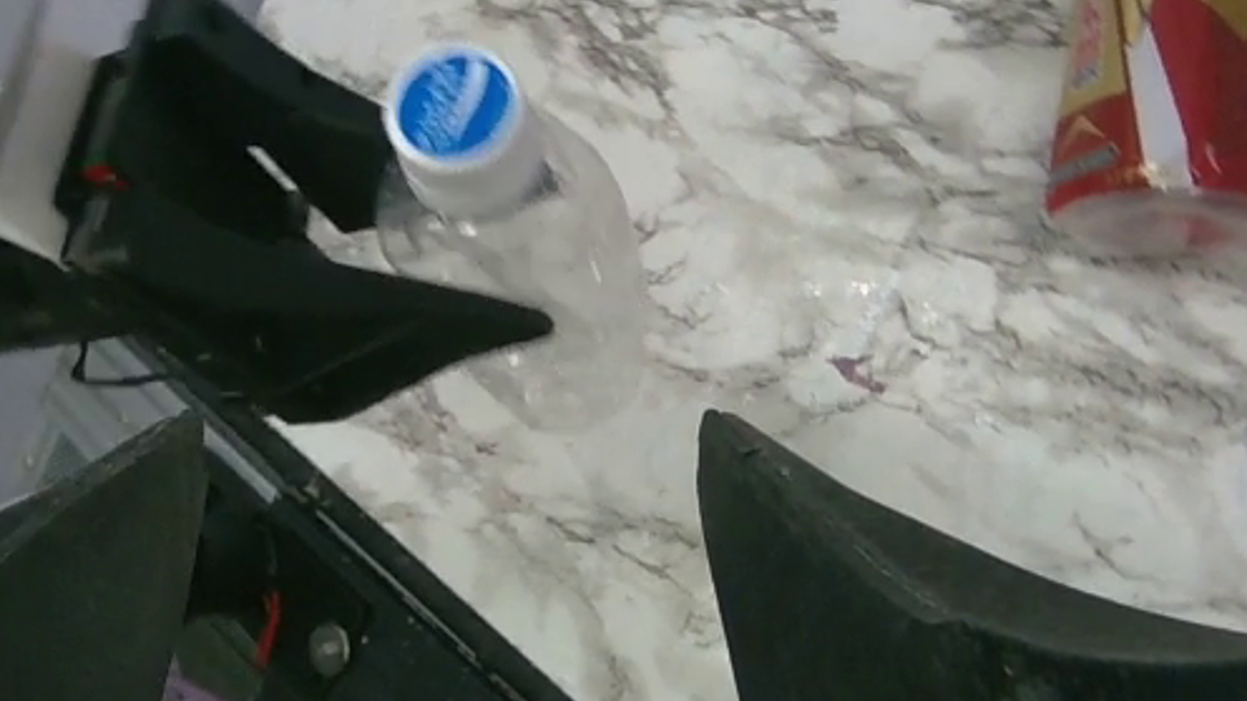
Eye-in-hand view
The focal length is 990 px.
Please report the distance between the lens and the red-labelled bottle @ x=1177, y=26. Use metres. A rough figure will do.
It's roughly 0.33 m from the lens.
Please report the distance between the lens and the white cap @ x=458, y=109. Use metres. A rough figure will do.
It's roughly 0.20 m from the lens.
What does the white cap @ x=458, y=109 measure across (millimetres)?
Around 30 mm across.
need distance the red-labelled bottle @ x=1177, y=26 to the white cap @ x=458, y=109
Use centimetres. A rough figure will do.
It's about 28 cm.
